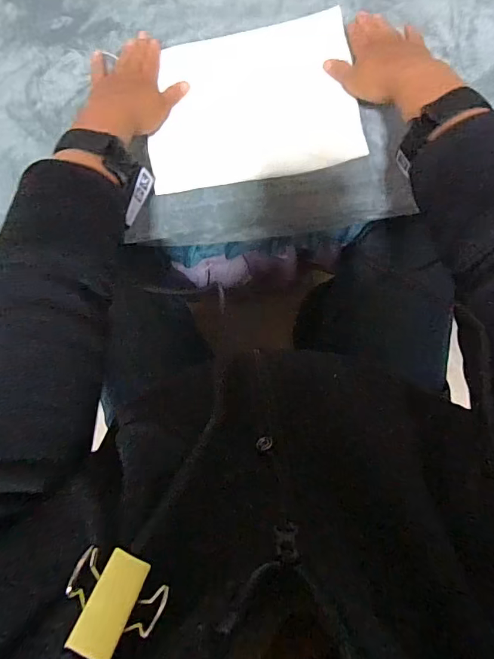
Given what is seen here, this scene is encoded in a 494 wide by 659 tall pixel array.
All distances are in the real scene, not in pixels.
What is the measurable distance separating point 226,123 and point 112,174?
0.163 metres

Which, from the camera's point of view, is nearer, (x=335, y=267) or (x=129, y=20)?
(x=129, y=20)

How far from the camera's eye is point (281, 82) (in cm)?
46.4

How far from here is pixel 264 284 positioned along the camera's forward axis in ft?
2.277

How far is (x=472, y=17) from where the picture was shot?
45.4 centimetres

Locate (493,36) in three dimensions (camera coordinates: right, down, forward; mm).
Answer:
(267, -320, 450)

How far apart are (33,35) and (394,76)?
16.63 inches

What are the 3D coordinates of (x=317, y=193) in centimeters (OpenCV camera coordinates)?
(8.1, -15.8, 48.3)

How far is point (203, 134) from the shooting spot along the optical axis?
46.8 cm

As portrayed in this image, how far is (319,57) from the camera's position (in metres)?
0.457

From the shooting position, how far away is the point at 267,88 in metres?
0.466

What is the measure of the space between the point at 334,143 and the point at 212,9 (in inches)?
8.82

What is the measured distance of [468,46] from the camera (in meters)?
0.452

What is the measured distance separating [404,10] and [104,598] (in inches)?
23.51

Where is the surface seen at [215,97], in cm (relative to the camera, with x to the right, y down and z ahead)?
(-3.6, -26.7, 46.6)

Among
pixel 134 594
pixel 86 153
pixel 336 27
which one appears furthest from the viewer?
pixel 336 27

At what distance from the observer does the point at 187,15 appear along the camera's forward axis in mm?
475

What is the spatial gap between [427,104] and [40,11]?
18.38 inches

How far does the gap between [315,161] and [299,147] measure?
24mm

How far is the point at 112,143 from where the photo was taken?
14.55 inches

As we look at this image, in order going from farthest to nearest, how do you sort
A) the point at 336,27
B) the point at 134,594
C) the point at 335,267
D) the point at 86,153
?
the point at 335,267 → the point at 336,27 → the point at 86,153 → the point at 134,594

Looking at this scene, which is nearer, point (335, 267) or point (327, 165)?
point (327, 165)

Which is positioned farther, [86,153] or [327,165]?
[327,165]
